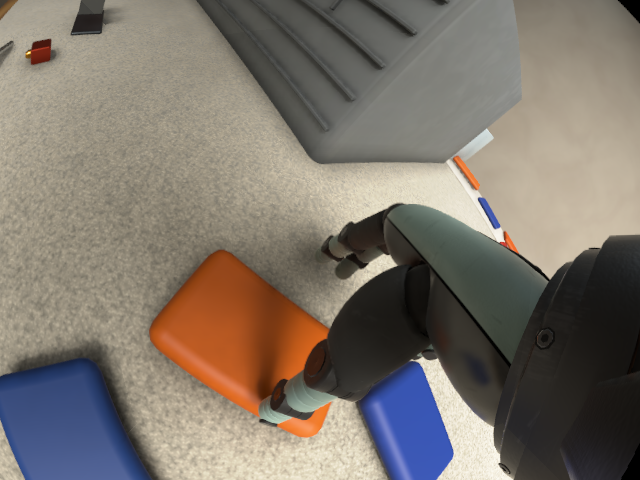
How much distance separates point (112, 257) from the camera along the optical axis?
5.71 inches

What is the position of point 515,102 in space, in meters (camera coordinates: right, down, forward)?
(0.525, -0.369, 0.529)

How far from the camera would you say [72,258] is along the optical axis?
0.412 ft

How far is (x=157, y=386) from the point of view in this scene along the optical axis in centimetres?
12.6

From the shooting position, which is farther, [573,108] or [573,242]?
[573,242]

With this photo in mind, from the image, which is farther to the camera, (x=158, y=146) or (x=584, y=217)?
(x=584, y=217)

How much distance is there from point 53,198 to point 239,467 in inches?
8.93

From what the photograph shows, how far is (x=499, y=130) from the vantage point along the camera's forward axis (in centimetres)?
150.2

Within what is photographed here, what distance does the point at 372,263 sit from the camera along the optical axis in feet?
0.979

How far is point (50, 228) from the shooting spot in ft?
0.397

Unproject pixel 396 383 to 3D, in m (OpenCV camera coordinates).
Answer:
(0.065, 0.122, 0.202)

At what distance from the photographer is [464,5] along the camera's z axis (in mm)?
161

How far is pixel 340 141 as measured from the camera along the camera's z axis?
309 millimetres

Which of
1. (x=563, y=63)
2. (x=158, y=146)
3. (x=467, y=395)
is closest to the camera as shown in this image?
(x=467, y=395)

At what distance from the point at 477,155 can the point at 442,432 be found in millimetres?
1955

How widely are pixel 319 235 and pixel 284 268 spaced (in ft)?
0.199

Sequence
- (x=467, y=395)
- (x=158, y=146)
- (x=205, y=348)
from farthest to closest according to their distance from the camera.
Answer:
(x=158, y=146) > (x=205, y=348) > (x=467, y=395)

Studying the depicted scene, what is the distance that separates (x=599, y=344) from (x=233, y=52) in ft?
1.728

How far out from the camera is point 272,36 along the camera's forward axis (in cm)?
31.8

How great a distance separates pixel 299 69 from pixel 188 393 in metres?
0.363

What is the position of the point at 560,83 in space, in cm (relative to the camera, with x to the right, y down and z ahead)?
(161.0, -104.8, 108.2)

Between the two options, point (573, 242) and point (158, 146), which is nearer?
point (158, 146)

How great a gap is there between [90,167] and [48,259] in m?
0.084
